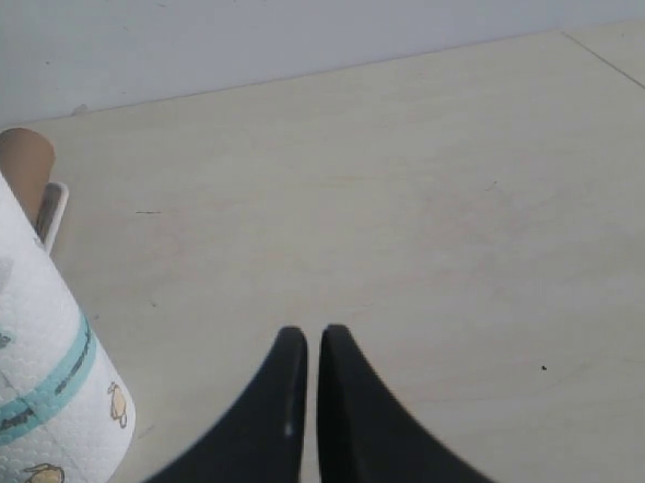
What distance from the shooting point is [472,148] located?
18.83 inches

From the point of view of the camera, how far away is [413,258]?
1.237ft

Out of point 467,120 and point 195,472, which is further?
point 467,120

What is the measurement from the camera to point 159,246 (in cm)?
42.8

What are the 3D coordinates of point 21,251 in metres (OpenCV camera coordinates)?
(-0.123, 0.004, 0.221)

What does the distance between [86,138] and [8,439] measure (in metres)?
0.433

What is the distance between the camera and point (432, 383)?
0.980 ft

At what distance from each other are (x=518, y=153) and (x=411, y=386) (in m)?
0.253

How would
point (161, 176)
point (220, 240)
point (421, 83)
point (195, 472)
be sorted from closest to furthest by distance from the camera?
point (195, 472)
point (220, 240)
point (161, 176)
point (421, 83)

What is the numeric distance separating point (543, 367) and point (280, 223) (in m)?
0.218

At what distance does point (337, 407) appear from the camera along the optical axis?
0.086 m

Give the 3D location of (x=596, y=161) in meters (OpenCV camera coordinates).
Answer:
(0.220, -0.065, 0.437)

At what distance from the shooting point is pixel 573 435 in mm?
266

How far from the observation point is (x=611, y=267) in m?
0.346

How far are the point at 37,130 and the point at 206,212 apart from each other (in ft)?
1.027

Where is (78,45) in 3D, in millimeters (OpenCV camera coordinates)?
(-272, -218, 594)

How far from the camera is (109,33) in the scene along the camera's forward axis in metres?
0.591

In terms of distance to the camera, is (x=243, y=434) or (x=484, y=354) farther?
(x=484, y=354)

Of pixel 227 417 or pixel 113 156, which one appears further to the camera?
pixel 113 156

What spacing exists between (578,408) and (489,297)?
3.26 inches

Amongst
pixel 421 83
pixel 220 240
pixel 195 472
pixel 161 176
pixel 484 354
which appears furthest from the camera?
pixel 421 83

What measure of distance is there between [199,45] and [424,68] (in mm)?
263

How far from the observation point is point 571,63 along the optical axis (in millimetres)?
584
